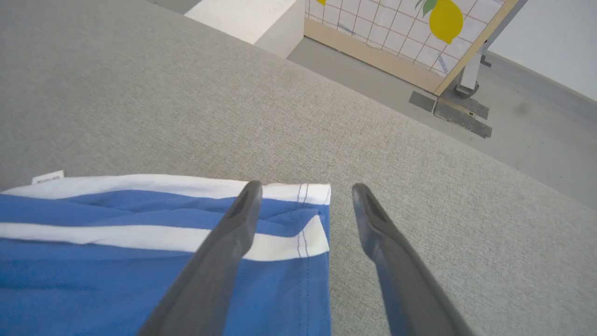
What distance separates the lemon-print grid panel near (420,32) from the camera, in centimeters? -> 55.8 cm.
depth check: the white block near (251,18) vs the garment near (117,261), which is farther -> The white block.
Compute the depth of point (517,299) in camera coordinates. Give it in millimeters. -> 157 mm.
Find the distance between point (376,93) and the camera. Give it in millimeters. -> 678 mm.
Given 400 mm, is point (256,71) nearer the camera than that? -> Yes.
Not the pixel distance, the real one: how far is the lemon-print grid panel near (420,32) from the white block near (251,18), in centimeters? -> 41.9 cm.
